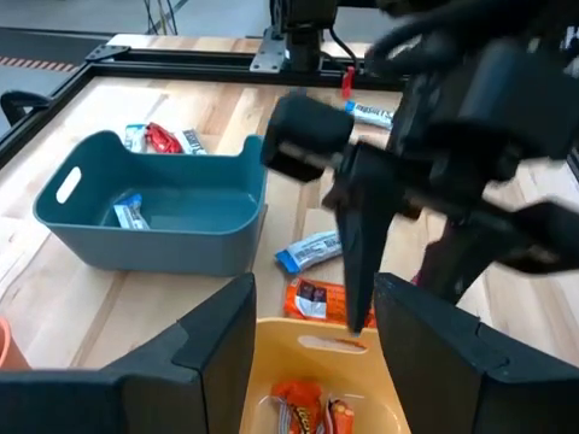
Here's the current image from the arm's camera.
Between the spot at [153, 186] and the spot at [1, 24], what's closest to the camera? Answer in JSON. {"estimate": "spot at [153, 186]"}
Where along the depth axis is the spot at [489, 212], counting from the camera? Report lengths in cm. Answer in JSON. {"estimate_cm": 20.6}
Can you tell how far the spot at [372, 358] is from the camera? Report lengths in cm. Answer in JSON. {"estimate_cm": 26.7}
